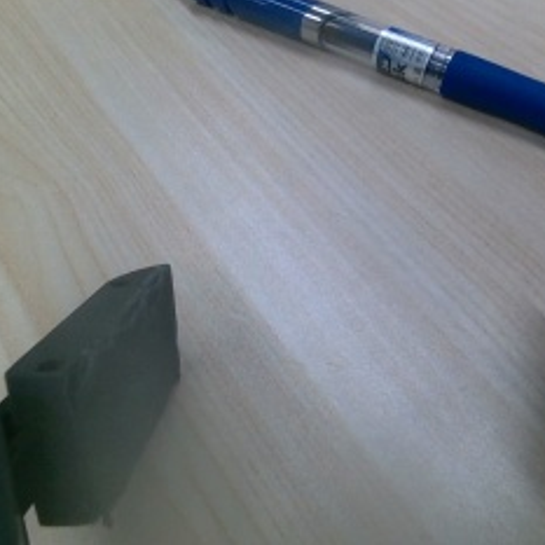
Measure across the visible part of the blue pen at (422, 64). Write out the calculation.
Actual size: about 1.1 cm
Edges: (416, 82), (432, 40)
Size in pixels = sqrt((432 - 416)^2 + (82 - 40)^2) = 45 px
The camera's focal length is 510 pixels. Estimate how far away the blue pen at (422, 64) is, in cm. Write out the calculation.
Depth = focal length * actual size / size in pixels = 510 * 1.1 / 45 = 12.5 cm
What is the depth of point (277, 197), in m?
0.125
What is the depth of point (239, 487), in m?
0.093
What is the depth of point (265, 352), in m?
0.106
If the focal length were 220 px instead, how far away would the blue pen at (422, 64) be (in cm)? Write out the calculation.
Depth = focal length * actual size / size in pixels = 220 * 1.1 / 45 = 5.4 cm
